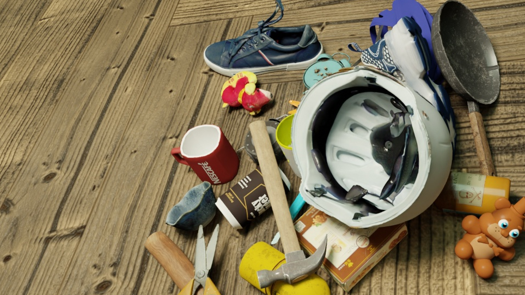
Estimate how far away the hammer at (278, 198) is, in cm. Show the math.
Edge pixels: (259, 120), (268, 287)
Real size across the line of sight ≈ 28.5 cm
Size in pixels = √((268 - 259)² + (287 - 120)²) = 167 px
Focal length ≈ 500 px
Distance = focal length · real size / size in pixels = 500 · 28.5 / 167 = 85.3 cm
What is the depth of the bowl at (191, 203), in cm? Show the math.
Edge pixels: (210, 183), (170, 225)
Real size across the line of sight ≈ 10.8 cm
Size in pixels = √((210 - 170)² + (225 - 183)²) = 58 px
Distance = focal length · real size / size in pixels = 500 · 10.8 / 58 = 93.1 cm
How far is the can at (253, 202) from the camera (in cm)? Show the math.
Edge pixels: (224, 217), (282, 171)
Real size across the line of sight ≈ 13.5 cm
Size in pixels = √((282 - 224)² + (217 - 171)²) = 74 px
Distance = focal length · real size / size in pixels = 500 · 13.5 / 74 = 91.2 cm
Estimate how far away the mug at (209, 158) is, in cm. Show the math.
Edge pixels: (185, 133), (236, 175)
Real size across the line of sight ≈ 13.0 cm
Size in pixels = √((236 - 185)² + (175 - 133)²) = 66 px
Distance = focal length · real size / size in pixels = 500 · 13.0 / 66 = 98.5 cm
